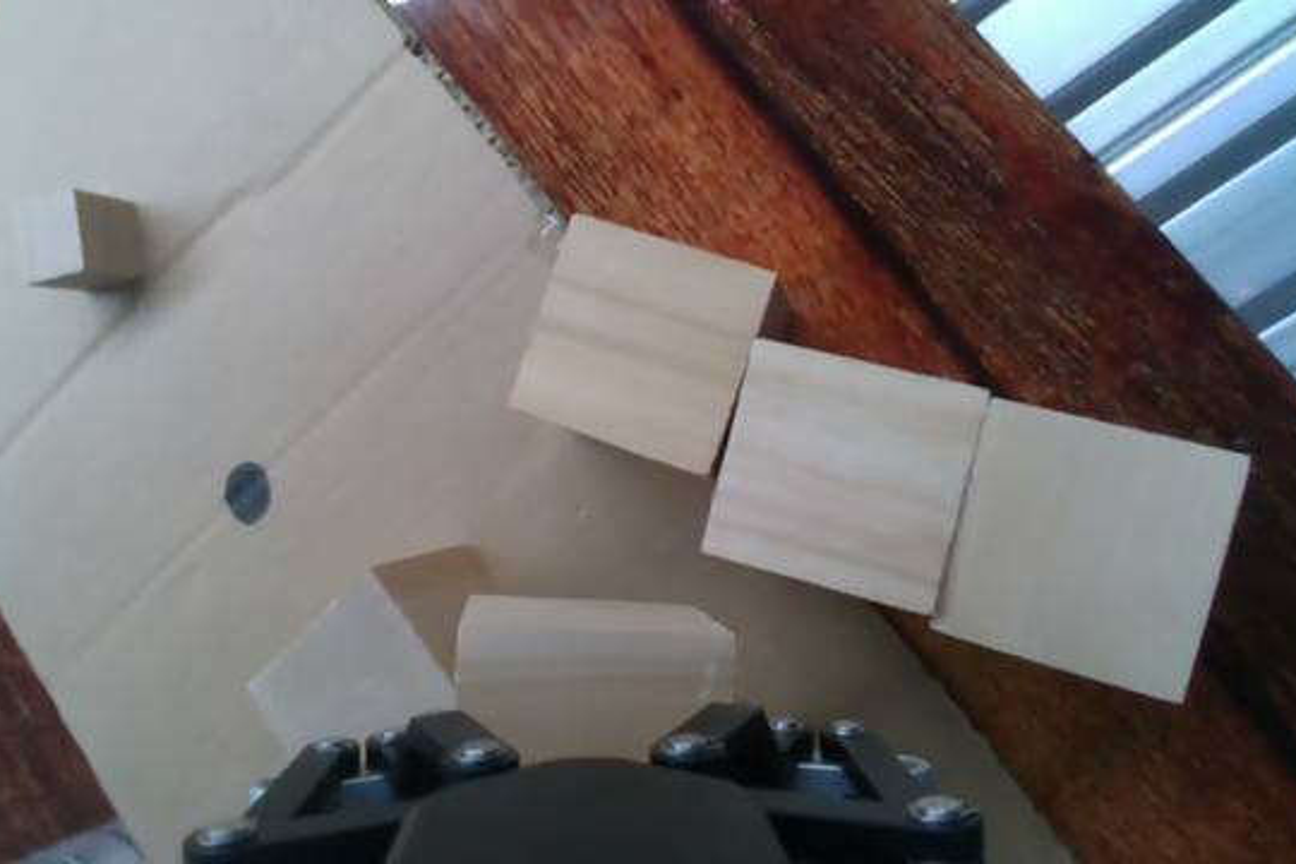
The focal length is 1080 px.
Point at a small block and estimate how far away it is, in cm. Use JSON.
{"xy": [838, 500], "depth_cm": 27.7}
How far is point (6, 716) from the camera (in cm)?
46.0
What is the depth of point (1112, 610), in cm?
25.8
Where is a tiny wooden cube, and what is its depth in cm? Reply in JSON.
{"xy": [80, 226], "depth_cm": 39.3}
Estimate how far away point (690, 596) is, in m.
0.349
